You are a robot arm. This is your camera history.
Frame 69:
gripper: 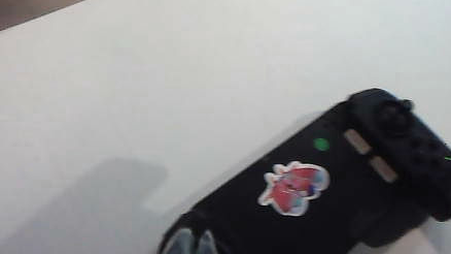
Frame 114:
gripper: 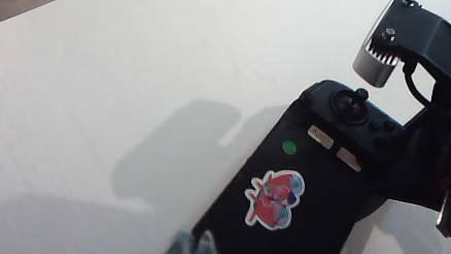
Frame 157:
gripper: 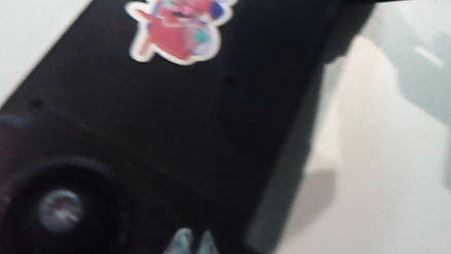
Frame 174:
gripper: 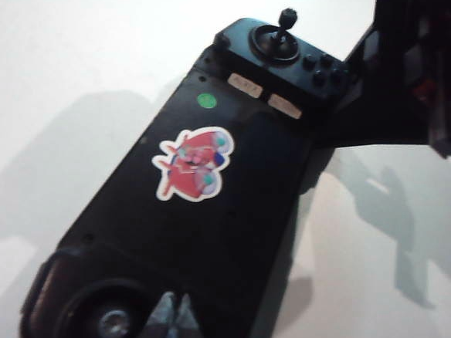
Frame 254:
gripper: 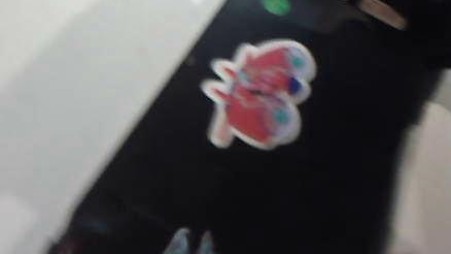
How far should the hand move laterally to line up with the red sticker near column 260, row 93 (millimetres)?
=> right 16 millimeters
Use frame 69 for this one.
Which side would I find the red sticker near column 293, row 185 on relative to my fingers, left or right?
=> right
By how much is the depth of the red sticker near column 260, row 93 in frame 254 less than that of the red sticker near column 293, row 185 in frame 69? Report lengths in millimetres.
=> 157 millimeters
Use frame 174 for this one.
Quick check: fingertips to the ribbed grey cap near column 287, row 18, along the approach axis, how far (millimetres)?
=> about 137 millimeters
